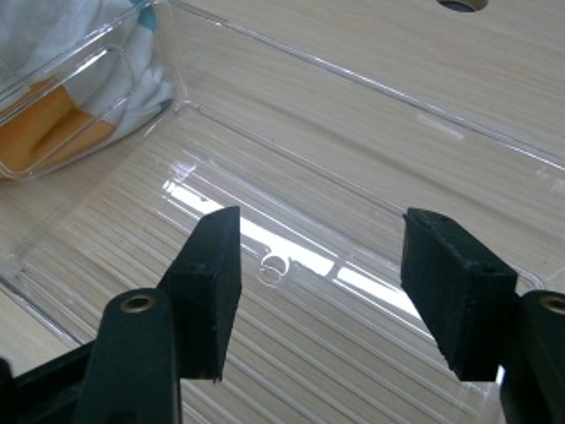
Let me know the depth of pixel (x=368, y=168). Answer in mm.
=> 246 mm
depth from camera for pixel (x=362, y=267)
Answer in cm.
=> 21.0 cm
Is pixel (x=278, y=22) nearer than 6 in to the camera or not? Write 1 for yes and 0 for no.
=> 0
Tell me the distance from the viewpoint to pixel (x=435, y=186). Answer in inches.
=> 9.4 in
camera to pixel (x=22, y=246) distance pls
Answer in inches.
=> 8.6 in
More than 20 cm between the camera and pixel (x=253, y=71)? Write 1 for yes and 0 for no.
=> 1
